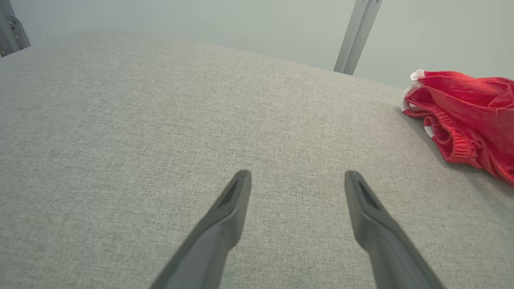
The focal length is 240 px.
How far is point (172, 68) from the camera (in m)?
0.286
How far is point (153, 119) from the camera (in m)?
0.211
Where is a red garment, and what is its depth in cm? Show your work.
Pixel: (473, 109)
Opposite edges: (472, 166), (506, 78)
Size in the image = √((506 - 472)² + (166 - 78)²) = 94 px
Actual size ≈ 10.2 cm
Distance = focal length × actual size / size in the image = 240 × 10.2 / 94 = 26.0 cm
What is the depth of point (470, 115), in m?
0.247
